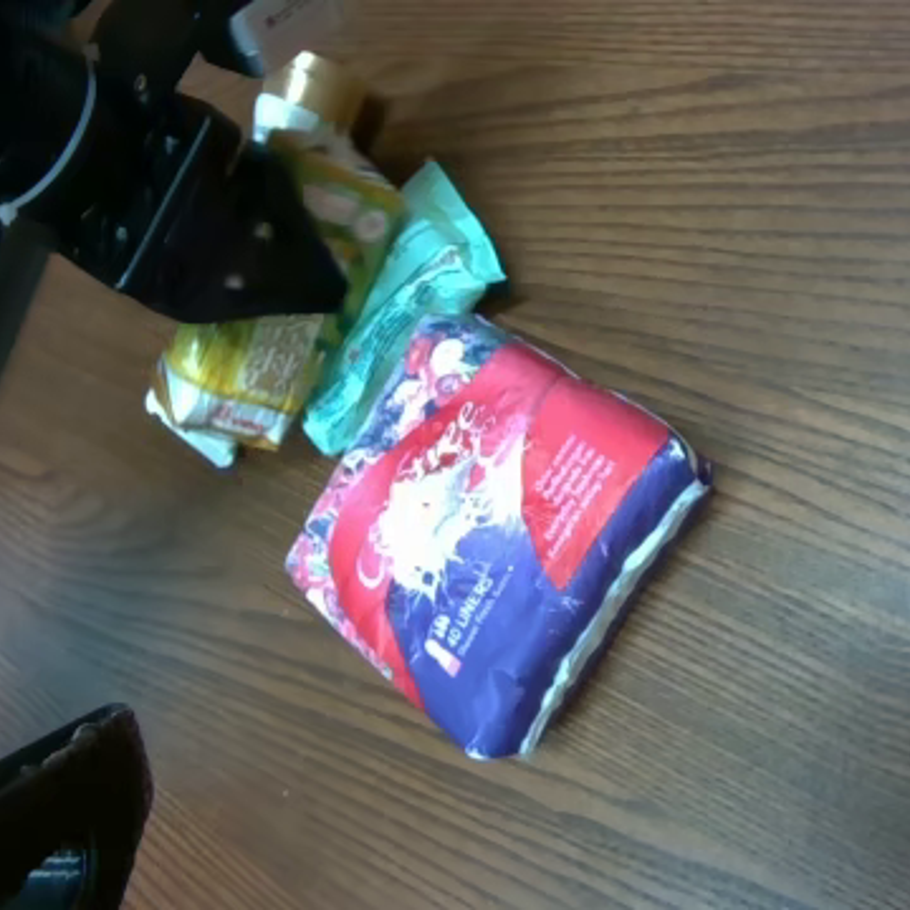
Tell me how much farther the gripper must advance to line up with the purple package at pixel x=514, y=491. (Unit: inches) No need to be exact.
7 inches
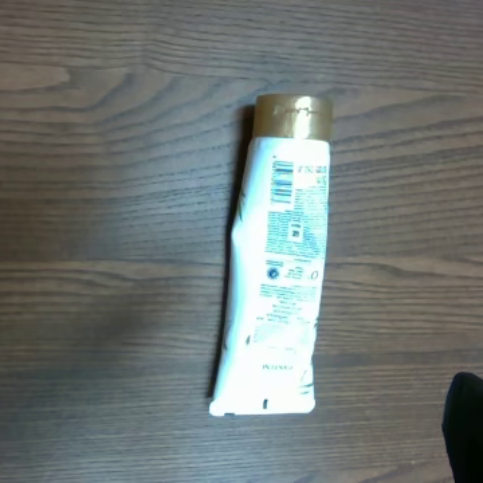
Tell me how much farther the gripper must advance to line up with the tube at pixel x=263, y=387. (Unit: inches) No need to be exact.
6 inches
